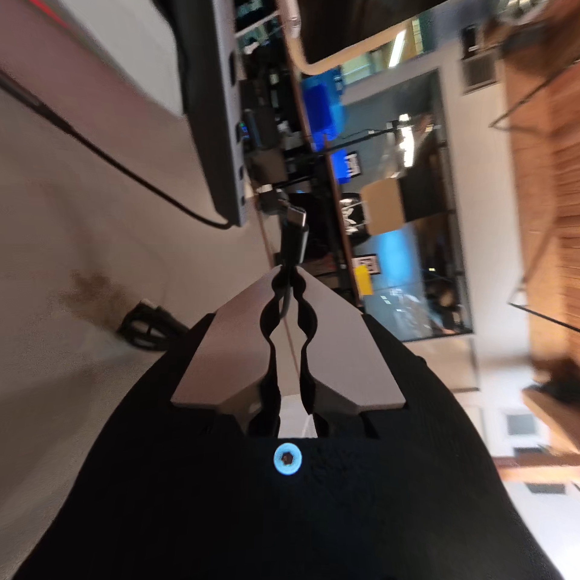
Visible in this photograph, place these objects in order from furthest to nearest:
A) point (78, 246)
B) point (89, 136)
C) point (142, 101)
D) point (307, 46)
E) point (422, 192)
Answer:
point (422, 192) > point (307, 46) > point (142, 101) > point (89, 136) > point (78, 246)

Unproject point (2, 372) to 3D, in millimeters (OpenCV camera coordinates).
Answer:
(-147, 42, 125)

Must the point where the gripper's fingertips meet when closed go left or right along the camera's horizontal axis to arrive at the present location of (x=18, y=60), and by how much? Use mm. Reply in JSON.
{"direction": "left", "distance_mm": 177}

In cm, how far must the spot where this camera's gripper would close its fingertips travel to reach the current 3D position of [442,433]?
11.3

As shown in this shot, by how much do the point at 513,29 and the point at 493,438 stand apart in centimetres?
549.8

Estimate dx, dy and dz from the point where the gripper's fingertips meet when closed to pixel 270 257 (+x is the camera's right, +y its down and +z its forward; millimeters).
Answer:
(-46, -64, 426)

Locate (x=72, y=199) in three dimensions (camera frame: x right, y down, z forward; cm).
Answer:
(-15.6, -6.5, 17.4)

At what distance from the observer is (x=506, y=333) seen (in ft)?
11.777

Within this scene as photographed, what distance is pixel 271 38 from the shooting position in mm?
1665

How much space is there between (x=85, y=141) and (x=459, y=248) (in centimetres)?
432.9

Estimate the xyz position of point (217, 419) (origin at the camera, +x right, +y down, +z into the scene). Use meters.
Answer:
(-0.018, 0.033, 0.061)

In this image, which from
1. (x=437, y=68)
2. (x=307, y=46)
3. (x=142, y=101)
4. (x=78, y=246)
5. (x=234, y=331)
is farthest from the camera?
(x=437, y=68)

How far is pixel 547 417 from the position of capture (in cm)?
315.8

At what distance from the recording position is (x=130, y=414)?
0.062 meters

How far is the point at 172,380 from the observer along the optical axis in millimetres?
71

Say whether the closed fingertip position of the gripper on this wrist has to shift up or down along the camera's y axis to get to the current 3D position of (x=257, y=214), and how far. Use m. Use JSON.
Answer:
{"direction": "up", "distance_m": 0.155}

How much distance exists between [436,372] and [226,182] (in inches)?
187.68

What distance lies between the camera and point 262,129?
0.504 metres

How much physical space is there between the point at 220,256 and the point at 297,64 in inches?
15.52

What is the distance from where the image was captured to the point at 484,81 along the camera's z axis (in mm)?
3045

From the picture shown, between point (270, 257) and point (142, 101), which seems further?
point (270, 257)

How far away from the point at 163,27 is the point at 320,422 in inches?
13.42

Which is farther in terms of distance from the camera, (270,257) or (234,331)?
(270,257)

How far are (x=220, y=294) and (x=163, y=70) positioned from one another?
28.5 centimetres

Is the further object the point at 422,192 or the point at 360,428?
the point at 422,192

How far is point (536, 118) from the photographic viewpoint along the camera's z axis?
2.958 meters

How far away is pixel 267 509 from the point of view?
43 mm
